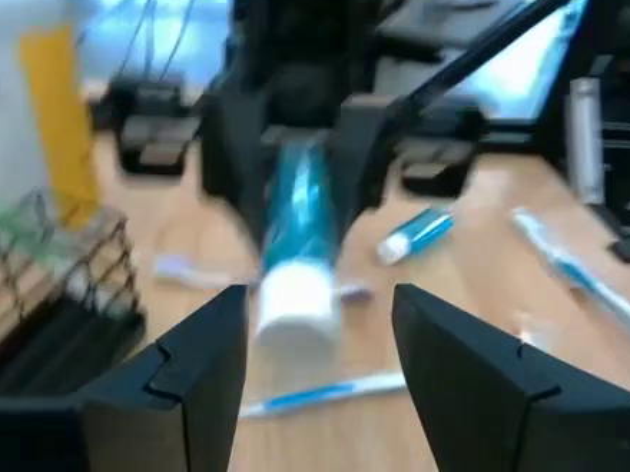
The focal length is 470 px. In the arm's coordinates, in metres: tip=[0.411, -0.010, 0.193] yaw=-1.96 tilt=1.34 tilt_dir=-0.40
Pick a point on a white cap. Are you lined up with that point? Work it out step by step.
White cap: pixel (294, 308)
Where the gripper would land if it went straight down: (318, 304)
Error right in the image ≈ -0.006 m
Error up in the image ≈ -0.001 m
Image right, in the arm's axes = (cos(yaw), sin(yaw)) = (cos(-1.96), sin(-1.96)) = (-0.379, -0.925)
Image up, in the arm's axes = (-sin(yaw), cos(yaw)) = (0.925, -0.379)
Move = error right · image right + error up · image up = -0.006 · (-0.379, -0.925) + (-0.001) · (0.925, -0.379) = (0.001, 0.006) m
Target = tip + move = (0.411, -0.010) + (0.001, 0.006) = (0.412, -0.004) m
Length of the move = √(0.001² + 0.006²) = 0.006 m
Lined up (within 0.02 m)? 0.006 < 0.02, so yes
